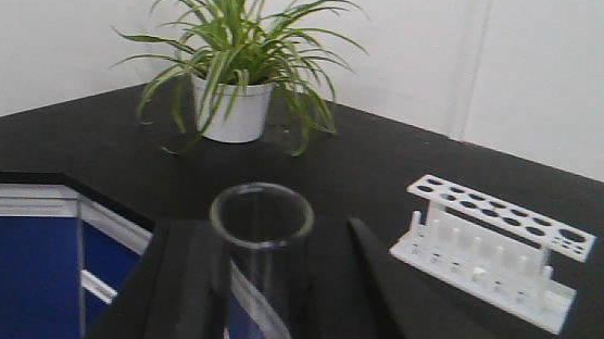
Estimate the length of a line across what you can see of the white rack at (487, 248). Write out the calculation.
Actual size ≈ 13.2 cm
Opposite edges: (470, 292), (507, 202)
Apparent size = √((507 - 470)² + (292 - 202)²) = 97 px
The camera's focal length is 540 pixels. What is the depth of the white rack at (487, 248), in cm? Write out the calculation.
Distance = focal length × actual size / apparent size = 540 × 13.2 / 97 = 73.5 cm
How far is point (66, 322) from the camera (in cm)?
104.5
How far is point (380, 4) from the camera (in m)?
1.27
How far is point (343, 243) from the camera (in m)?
0.10
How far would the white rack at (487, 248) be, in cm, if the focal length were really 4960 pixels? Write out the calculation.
Distance = focal length × actual size / apparent size = 4960 × 13.2 / 97 = 675.0 cm
